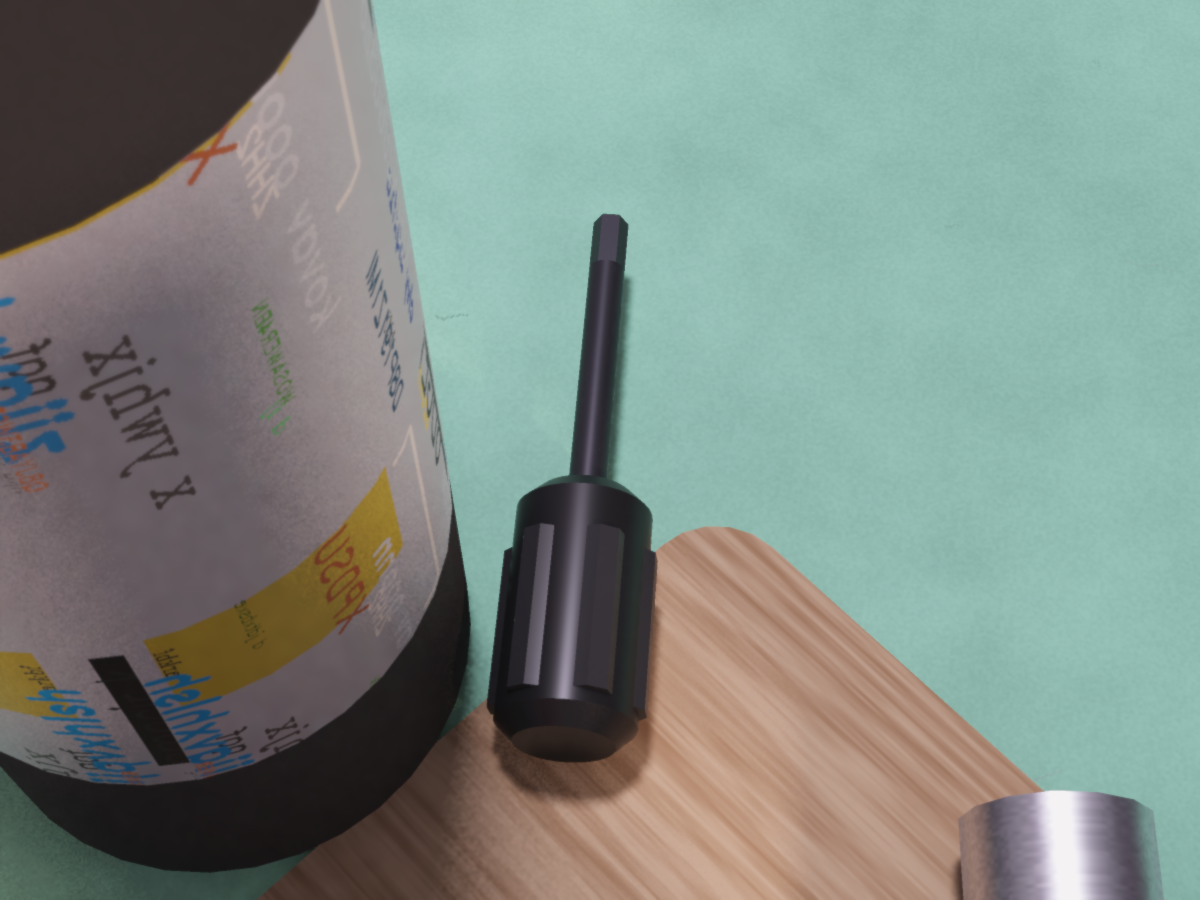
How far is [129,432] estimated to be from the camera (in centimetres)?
15.4

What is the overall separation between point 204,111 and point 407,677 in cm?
12.2

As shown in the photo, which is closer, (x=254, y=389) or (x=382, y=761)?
(x=254, y=389)

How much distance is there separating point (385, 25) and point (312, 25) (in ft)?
0.676

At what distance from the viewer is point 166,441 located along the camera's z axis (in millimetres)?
157

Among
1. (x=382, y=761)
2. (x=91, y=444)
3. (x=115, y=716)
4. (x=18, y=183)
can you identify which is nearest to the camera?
(x=18, y=183)

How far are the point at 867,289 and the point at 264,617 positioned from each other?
150 millimetres

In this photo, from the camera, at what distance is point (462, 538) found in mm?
286

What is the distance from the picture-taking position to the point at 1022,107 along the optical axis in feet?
1.078

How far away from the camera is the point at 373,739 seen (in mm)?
242

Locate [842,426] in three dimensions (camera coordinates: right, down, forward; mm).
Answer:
(41, -4, 295)

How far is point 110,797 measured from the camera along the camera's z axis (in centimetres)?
22.8

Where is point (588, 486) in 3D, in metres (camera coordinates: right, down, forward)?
(-0.002, 0.005, 0.264)

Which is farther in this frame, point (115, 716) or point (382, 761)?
point (382, 761)

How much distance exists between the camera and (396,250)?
18.0 centimetres

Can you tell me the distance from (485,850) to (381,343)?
0.344ft

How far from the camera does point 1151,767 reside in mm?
266

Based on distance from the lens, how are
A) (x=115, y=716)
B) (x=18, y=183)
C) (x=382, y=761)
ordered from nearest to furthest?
(x=18, y=183)
(x=115, y=716)
(x=382, y=761)

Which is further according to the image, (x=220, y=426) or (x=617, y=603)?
(x=617, y=603)

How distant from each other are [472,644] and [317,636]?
7.2 centimetres

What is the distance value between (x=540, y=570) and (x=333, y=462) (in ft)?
0.260

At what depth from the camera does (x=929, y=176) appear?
32.1 centimetres

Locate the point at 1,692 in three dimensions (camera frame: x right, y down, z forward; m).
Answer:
(-0.067, 0.027, 0.198)
